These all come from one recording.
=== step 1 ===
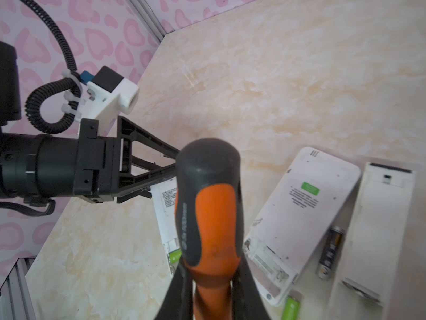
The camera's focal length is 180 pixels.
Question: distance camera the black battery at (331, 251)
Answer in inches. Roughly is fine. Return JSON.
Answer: {"value_in": 6}

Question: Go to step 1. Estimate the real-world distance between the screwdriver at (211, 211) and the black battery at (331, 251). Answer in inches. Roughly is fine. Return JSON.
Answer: {"value_in": 6}

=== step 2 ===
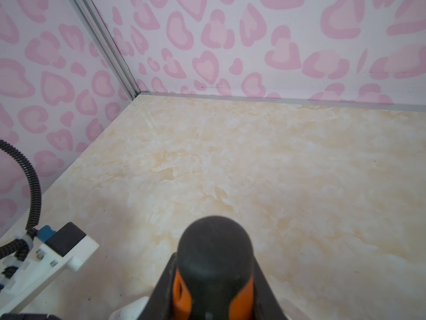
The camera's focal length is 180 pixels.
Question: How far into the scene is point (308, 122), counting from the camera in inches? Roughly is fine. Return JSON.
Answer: {"value_in": 13}

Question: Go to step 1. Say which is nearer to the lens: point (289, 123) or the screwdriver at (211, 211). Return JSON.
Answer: {"value": "screwdriver at (211, 211)"}

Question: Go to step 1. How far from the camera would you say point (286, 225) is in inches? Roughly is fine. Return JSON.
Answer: {"value_in": 7}

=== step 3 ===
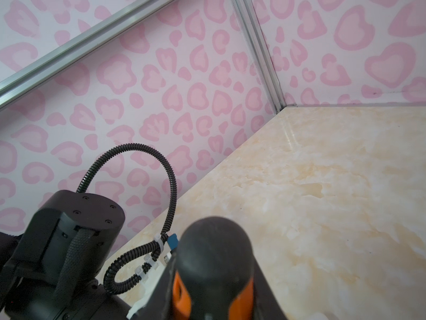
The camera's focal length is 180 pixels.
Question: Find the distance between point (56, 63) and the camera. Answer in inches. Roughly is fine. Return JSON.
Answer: {"value_in": 14}

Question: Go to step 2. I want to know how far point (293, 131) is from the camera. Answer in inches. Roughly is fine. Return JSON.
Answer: {"value_in": 13}

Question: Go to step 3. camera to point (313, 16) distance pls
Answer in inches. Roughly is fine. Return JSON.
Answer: {"value_in": 15}

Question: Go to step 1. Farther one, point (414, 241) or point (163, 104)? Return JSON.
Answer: {"value": "point (163, 104)"}

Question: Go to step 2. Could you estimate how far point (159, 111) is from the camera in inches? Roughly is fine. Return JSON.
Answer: {"value_in": 18}

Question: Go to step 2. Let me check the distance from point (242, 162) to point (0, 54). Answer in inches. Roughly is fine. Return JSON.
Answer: {"value_in": 20}

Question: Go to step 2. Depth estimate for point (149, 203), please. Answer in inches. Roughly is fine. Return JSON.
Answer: {"value_in": 12}

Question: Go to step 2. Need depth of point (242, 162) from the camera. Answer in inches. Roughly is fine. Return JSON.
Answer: {"value_in": 12}

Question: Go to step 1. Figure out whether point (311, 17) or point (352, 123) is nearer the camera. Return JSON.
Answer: {"value": "point (352, 123)"}

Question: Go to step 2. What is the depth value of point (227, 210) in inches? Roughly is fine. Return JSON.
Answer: {"value_in": 10}

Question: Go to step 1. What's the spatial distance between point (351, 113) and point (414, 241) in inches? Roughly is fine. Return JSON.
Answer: {"value_in": 5}

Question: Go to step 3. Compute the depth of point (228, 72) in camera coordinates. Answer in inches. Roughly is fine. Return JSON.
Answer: {"value_in": 21}

